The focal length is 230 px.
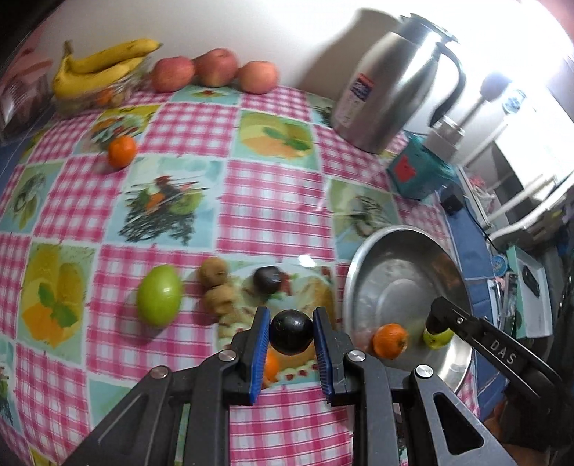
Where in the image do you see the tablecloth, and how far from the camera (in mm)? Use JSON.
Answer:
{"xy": [274, 212], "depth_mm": 241}

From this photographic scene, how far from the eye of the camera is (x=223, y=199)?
0.231m

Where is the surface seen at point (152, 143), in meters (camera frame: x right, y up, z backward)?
(-0.172, 0.121, -0.239)

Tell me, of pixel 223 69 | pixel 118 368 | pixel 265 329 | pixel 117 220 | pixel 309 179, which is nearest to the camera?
pixel 265 329

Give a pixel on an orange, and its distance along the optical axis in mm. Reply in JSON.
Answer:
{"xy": [271, 364], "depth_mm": 147}

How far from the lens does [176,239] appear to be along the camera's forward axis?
197 millimetres

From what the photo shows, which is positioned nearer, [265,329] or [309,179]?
[265,329]

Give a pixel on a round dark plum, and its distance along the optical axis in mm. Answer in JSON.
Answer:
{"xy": [291, 332], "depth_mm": 100}

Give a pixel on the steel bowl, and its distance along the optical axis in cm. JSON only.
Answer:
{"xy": [362, 267], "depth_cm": 21.2}

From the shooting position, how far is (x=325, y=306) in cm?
20.9

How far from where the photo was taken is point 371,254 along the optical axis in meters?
0.228

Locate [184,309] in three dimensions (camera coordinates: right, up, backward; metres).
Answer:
(-0.088, -0.064, -0.170)

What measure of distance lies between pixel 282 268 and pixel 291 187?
10.2cm

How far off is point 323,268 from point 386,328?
0.091m

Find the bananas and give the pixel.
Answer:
(101,65)

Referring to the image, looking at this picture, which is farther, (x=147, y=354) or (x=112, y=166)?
(x=112, y=166)

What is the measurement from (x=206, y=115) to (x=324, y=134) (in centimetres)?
18.9

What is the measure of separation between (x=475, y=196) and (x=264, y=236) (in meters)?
0.633

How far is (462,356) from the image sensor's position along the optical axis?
8.04 inches

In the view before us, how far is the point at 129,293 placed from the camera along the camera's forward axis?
0.159 m

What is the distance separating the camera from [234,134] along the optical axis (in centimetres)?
28.1

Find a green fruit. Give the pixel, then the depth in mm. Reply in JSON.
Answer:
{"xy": [159, 296], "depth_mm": 139}

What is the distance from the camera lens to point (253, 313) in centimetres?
18.7
